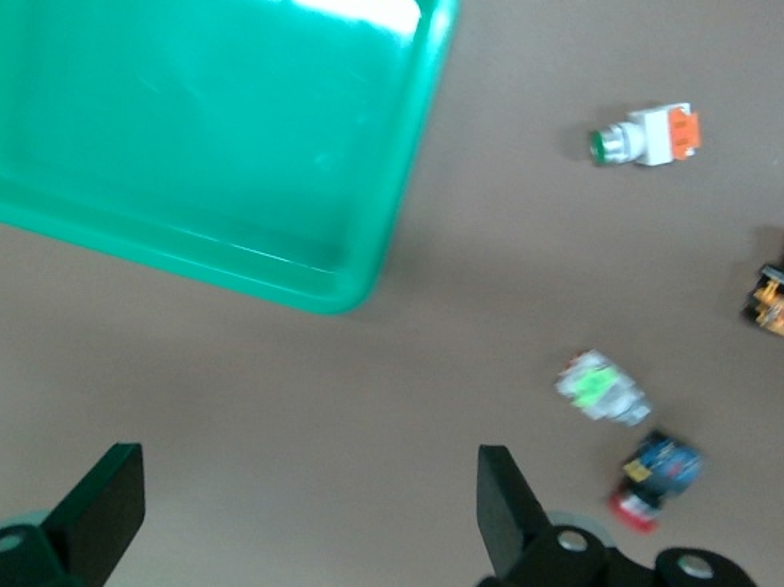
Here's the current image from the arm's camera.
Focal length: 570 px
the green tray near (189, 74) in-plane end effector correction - left: 10.6 centimeters, then up: 16.5 centimeters
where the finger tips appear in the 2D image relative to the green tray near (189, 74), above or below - below
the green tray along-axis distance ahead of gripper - 26.3 centimeters
